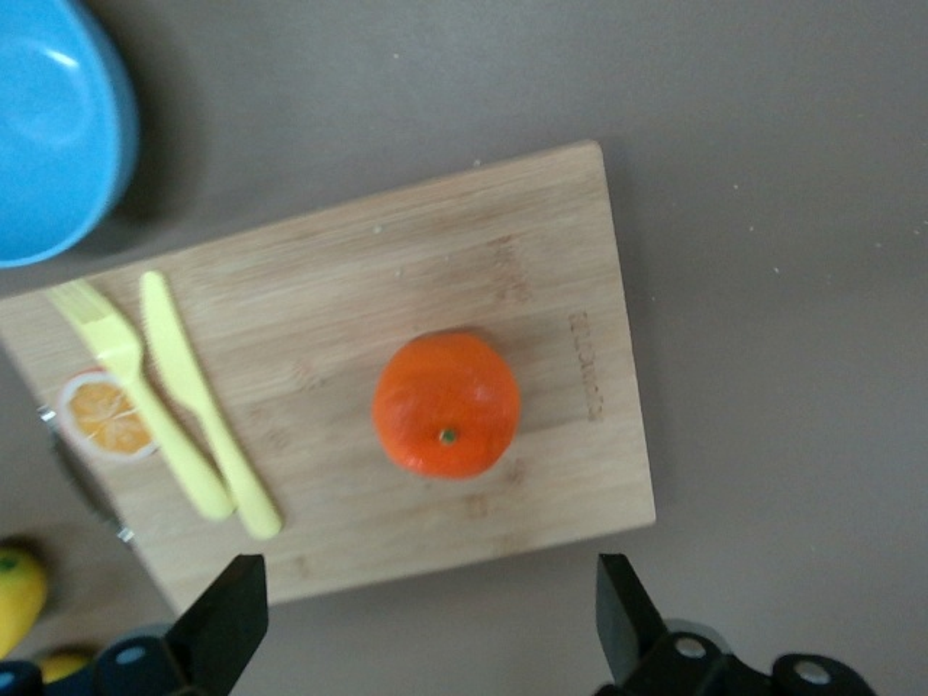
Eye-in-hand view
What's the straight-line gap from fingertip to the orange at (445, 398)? 105 millimetres
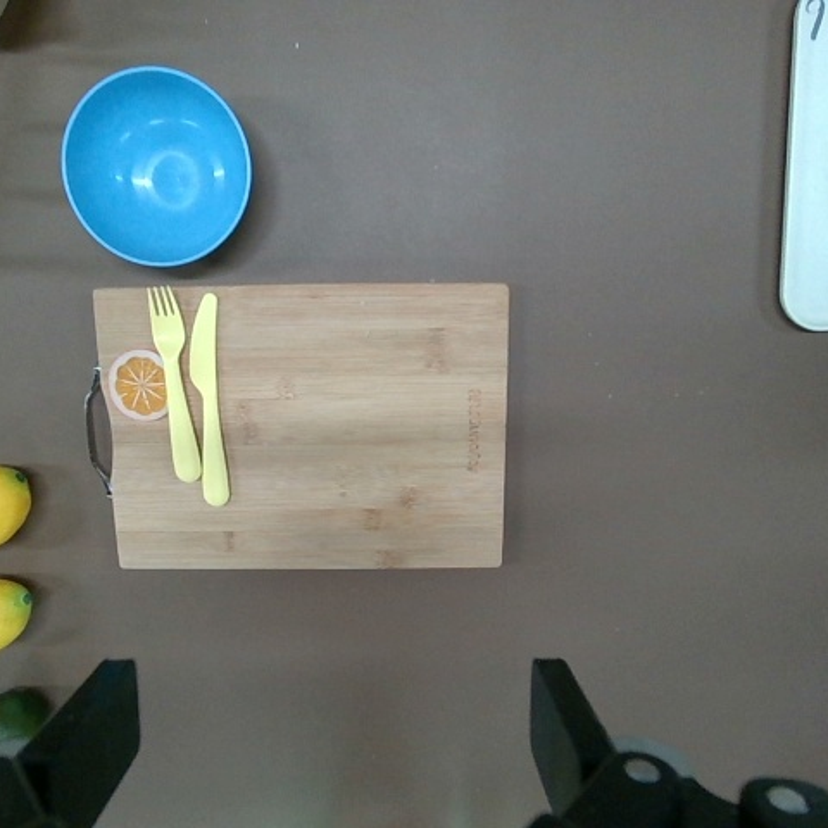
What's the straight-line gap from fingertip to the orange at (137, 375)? 423 millimetres
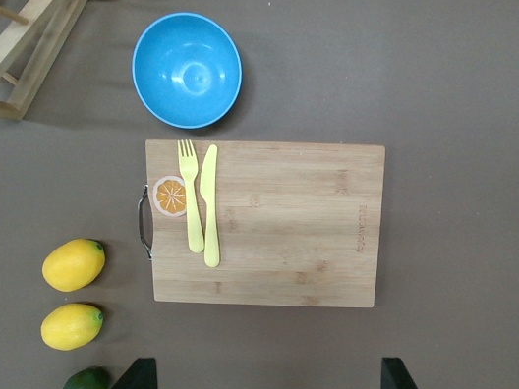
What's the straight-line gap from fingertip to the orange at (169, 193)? 412 millimetres
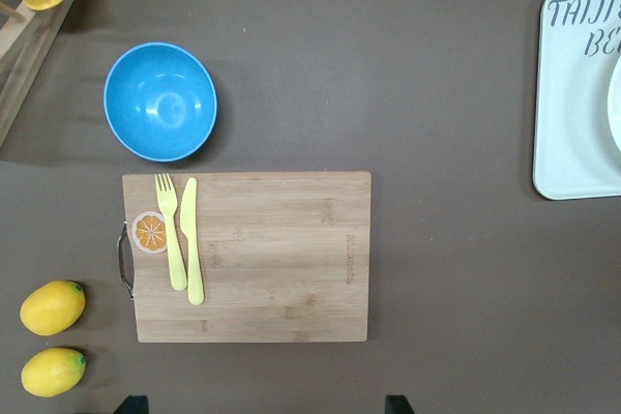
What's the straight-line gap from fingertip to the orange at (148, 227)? 424 millimetres
